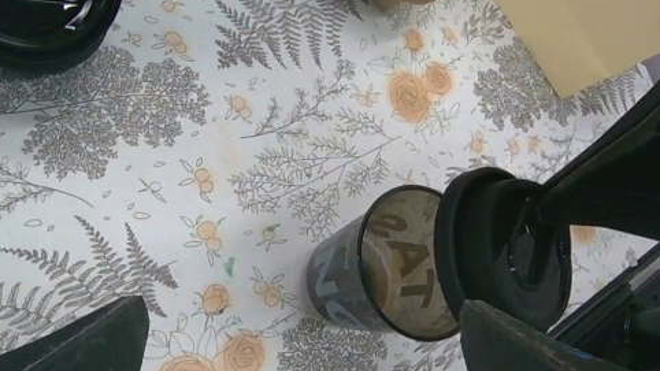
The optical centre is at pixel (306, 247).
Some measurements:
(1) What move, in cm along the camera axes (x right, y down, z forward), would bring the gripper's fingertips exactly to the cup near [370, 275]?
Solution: (3.5, -0.3, 13.3)
